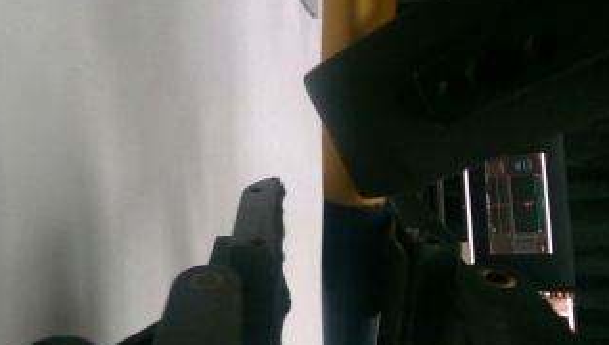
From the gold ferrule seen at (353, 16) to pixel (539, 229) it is 177.0cm.
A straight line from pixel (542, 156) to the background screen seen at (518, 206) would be 21.1cm long.
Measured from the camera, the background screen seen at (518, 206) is 161.2cm away.
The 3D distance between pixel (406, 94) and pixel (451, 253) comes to 2.7cm.
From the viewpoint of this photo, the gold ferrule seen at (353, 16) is 7.3cm away.
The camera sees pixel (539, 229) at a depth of 159.2cm.
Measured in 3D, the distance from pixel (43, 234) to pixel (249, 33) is 14.4cm.
